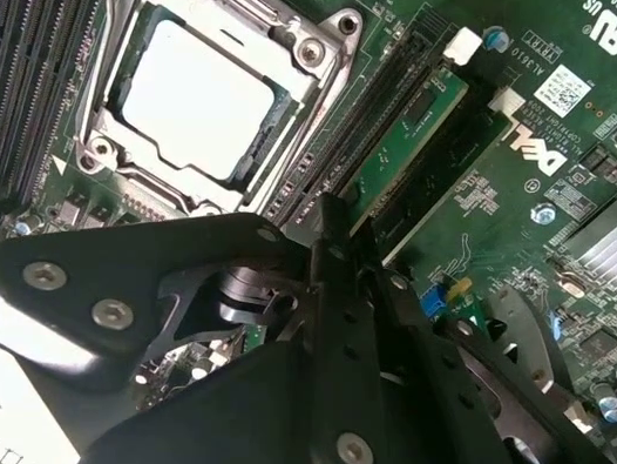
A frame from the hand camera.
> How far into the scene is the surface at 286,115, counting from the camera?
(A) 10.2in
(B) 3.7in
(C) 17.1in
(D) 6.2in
(D)
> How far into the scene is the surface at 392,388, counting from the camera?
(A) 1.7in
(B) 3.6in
(B)
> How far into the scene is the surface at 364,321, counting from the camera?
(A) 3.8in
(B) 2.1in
(A)
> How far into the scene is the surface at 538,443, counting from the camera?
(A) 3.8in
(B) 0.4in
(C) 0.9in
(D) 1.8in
(A)
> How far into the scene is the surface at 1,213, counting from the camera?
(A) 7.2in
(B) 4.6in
(A)
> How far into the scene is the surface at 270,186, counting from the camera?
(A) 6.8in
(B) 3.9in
(A)
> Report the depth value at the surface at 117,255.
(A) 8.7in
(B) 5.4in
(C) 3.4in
(C)
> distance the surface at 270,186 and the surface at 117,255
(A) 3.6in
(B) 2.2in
(A)
